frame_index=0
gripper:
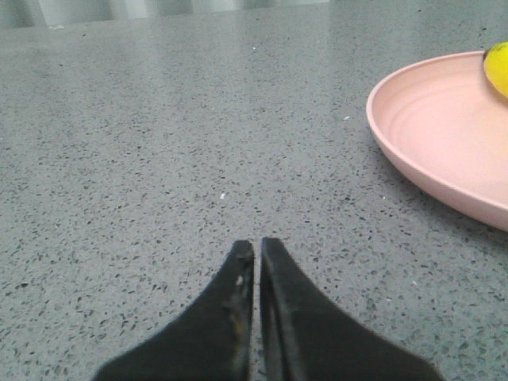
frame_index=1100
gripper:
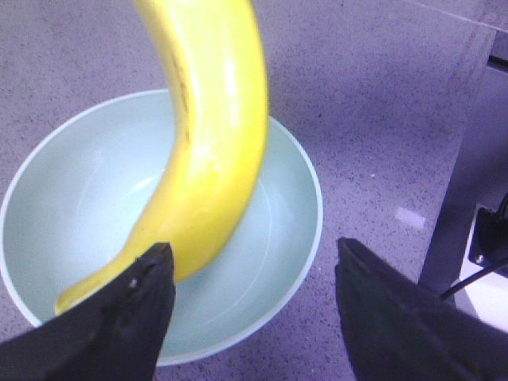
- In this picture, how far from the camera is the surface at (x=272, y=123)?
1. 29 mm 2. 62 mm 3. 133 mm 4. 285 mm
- 4.
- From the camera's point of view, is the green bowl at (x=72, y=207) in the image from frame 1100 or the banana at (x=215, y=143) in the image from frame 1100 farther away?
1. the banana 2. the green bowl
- 2.
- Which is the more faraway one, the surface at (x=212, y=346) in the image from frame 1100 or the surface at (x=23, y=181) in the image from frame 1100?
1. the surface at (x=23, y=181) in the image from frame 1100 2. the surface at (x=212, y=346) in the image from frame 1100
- 1.
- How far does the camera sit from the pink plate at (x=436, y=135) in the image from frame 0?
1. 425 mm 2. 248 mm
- 2.
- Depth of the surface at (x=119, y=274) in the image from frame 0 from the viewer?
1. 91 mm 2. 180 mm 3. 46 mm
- 2.
